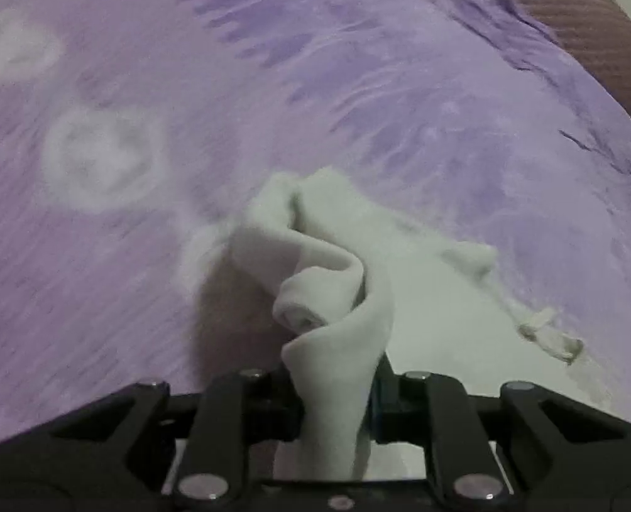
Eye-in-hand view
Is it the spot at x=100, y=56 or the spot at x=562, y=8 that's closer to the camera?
The spot at x=100, y=56
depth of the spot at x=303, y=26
Approximately 50.0 cm
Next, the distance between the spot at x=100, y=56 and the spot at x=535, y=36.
Approximately 150.5 cm
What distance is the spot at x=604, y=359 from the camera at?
Approximately 45.7 cm
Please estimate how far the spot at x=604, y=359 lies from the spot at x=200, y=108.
Approximately 48.5 cm
